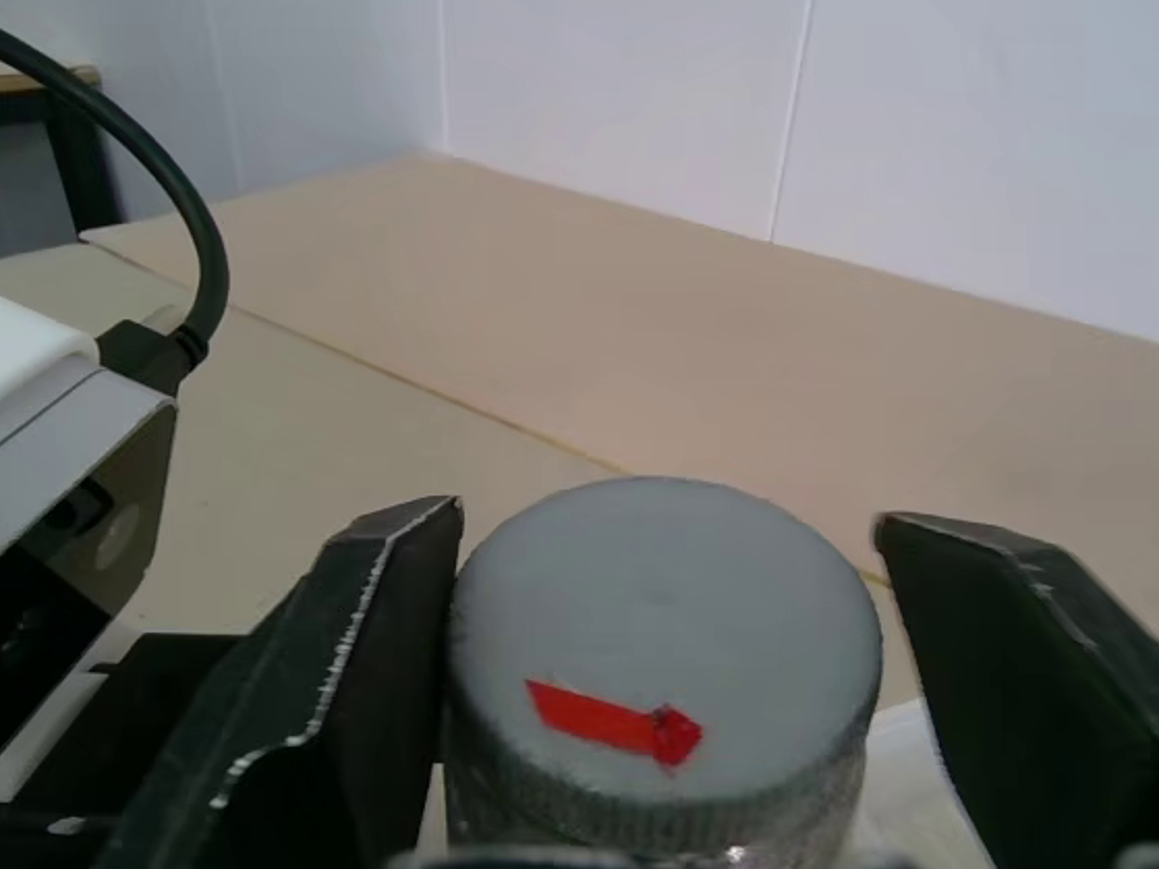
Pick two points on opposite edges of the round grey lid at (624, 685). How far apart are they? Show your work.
Actual span: about 4.1 cm
Edges: (449, 653), (867, 730)
Apparent span = sqrt((867 - 449)^2 + (730 - 653)^2) = 425 px
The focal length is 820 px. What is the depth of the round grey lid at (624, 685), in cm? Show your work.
Depth = focal length * actual span / apparent span = 820 * 4.1 / 425 = 7.9 cm
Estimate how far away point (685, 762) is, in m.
0.071
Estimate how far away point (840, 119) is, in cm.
69.8
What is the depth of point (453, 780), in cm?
8.3
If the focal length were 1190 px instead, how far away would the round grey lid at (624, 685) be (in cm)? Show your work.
Depth = focal length * actual span / apparent span = 1190 * 4.1 / 425 = 11.5 cm
